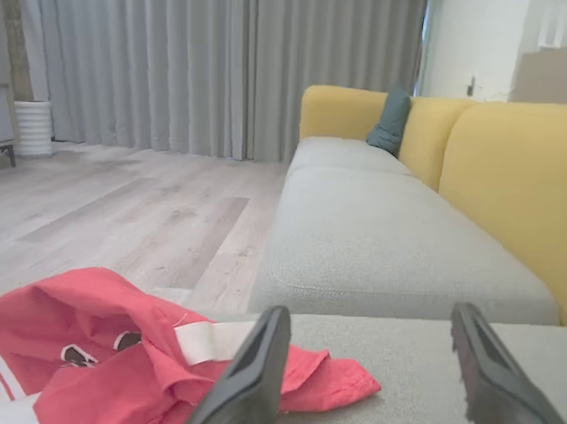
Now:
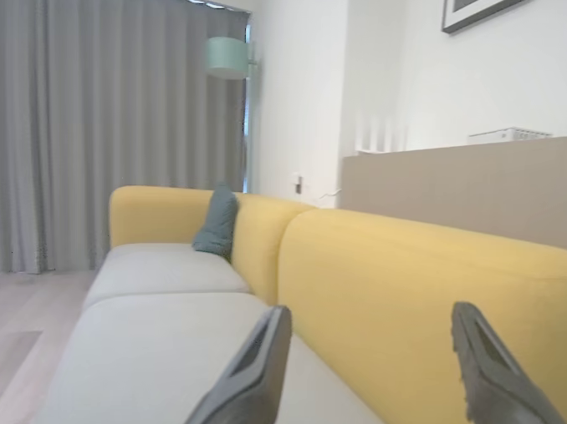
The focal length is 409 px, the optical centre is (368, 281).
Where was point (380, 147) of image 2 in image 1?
[565, 40]
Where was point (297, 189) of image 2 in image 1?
[469, 90]
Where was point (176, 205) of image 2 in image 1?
[356, 104]
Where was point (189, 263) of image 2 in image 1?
[365, 153]
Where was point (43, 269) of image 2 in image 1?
[244, 157]
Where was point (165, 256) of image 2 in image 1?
[345, 146]
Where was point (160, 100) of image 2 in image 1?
[348, 4]
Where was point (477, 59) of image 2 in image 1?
out of view
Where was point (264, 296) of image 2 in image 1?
[428, 182]
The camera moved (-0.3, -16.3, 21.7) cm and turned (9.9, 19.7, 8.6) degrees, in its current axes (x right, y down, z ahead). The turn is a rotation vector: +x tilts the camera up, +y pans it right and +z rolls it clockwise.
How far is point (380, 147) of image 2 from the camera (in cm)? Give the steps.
Same point in image 1: (565, 40)
Lens distortion: too large to triangulate
Estimated depth ≈ 180.3 cm
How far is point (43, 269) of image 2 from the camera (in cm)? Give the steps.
Same point in image 1: (244, 157)
Lens distortion: too large to triangulate
Estimated depth ≈ 293.4 cm
